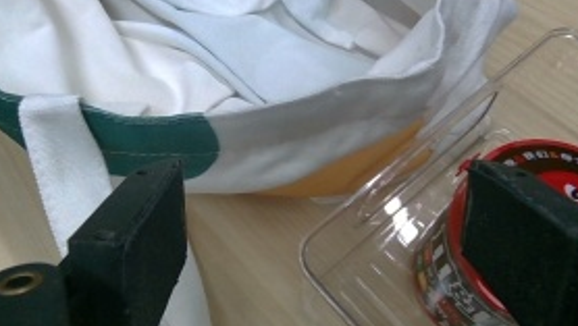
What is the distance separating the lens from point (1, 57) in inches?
8.99

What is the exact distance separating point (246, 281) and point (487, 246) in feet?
0.48

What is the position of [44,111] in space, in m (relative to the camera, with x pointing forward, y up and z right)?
(0.149, 0.017, -0.081)

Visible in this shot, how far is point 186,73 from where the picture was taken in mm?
267

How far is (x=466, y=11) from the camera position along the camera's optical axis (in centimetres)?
16.8

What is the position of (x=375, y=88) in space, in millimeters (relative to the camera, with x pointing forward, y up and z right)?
(140, 23, 27)

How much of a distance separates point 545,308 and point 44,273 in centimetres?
8.0

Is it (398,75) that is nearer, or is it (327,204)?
(398,75)

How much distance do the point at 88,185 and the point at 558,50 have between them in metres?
0.28

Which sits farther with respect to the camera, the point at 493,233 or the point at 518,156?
the point at 518,156

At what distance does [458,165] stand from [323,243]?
0.09m

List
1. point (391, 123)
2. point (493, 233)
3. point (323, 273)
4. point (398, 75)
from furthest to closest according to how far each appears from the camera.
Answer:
point (323, 273) → point (391, 123) → point (398, 75) → point (493, 233)

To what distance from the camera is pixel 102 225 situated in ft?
0.24

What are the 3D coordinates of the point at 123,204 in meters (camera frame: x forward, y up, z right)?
(0.080, -0.007, -0.029)

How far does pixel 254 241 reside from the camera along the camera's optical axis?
22.9 cm

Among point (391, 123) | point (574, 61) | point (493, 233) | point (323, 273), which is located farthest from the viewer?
point (574, 61)

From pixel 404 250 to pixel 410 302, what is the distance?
2.5cm

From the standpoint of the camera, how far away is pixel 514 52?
11.27 inches

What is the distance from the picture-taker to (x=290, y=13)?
292mm

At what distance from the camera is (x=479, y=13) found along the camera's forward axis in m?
0.17

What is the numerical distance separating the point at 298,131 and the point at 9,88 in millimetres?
158

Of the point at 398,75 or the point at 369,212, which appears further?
the point at 369,212

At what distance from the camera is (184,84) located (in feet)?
0.87
